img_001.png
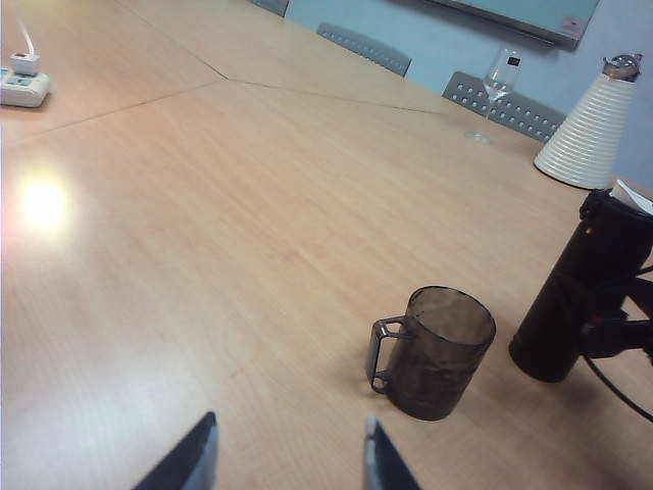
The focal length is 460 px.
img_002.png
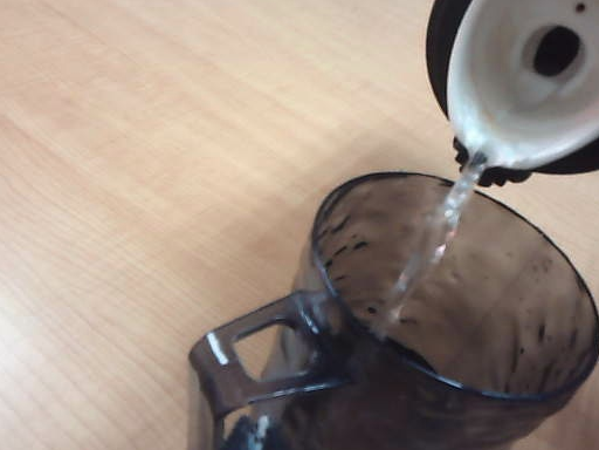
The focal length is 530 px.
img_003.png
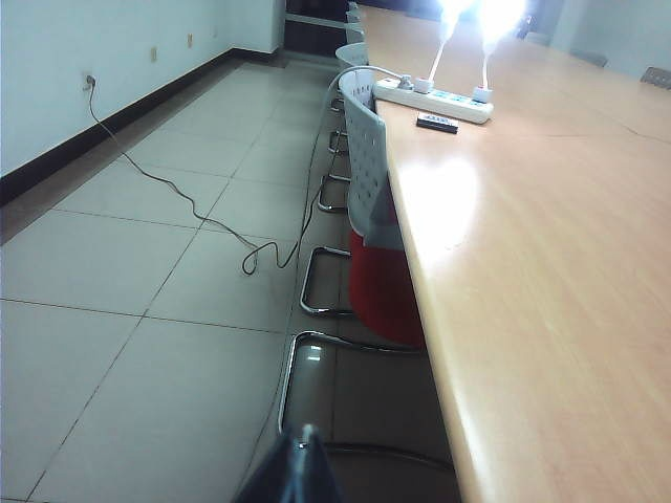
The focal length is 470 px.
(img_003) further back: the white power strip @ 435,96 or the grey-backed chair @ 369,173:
the white power strip
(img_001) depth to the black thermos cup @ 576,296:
430 millimetres
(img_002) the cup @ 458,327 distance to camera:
183 millimetres
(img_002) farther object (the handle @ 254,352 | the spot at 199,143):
the spot at 199,143
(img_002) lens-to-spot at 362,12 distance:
547 millimetres
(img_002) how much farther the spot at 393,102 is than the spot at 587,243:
77 millimetres
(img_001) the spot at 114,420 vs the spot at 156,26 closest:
the spot at 114,420
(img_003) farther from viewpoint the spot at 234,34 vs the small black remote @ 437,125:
the spot at 234,34
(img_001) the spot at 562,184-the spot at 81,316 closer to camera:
the spot at 81,316
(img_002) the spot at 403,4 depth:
602 millimetres
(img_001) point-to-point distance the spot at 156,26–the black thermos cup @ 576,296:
1438 millimetres
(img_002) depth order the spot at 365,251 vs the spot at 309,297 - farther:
the spot at 365,251
